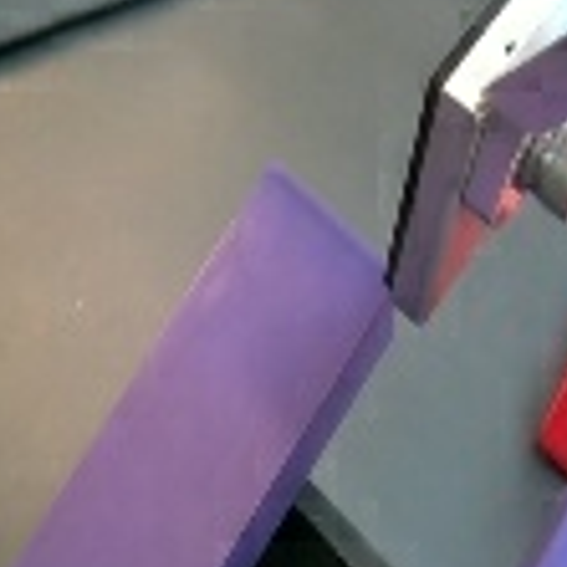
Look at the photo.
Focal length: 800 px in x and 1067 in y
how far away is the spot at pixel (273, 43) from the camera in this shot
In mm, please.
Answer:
392
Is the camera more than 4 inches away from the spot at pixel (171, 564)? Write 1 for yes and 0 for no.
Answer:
1
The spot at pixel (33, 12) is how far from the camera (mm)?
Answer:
317
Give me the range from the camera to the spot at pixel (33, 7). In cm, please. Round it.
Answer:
32
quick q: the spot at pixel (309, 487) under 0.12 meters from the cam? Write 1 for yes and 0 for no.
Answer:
0
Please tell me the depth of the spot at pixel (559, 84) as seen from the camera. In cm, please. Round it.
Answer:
9
